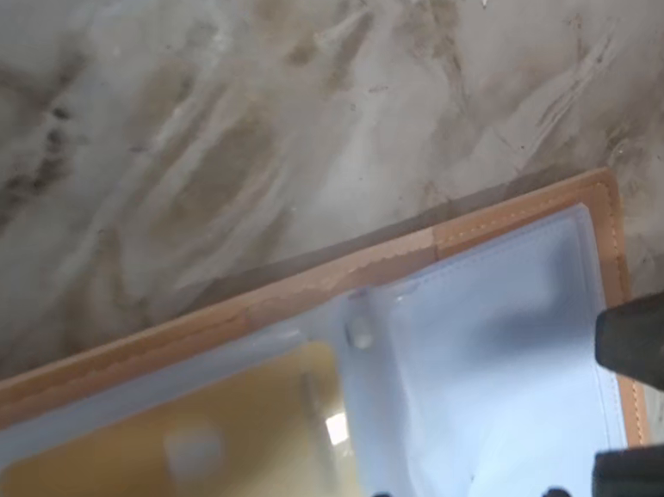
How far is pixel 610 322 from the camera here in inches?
4.77

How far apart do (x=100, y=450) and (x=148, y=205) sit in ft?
0.134

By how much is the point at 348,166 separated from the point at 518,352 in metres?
0.062

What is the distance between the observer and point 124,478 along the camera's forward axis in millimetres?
120

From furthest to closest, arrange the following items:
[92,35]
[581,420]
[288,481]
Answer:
[581,420], [288,481], [92,35]

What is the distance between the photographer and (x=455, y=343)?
137 mm

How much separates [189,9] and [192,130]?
0.021 meters

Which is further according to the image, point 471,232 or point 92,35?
point 471,232

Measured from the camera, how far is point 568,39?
14.0 centimetres

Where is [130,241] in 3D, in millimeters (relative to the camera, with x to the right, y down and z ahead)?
(-34, -2, 115)

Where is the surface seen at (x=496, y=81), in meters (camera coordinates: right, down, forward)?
(0.041, -0.038, 0.134)

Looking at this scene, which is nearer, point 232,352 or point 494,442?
point 232,352

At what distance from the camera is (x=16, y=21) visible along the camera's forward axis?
105 mm

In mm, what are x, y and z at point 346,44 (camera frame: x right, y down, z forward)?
(4, -40, 122)

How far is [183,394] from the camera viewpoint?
0.397 feet

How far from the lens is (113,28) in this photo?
109mm

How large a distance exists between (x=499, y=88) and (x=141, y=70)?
0.077 m

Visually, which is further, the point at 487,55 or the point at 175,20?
the point at 487,55

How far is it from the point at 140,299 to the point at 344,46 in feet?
0.196

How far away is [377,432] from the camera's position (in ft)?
0.439

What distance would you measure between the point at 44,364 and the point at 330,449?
5.5 cm

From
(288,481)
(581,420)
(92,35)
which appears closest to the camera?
(92,35)

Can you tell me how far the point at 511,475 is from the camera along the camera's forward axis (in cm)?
14.6
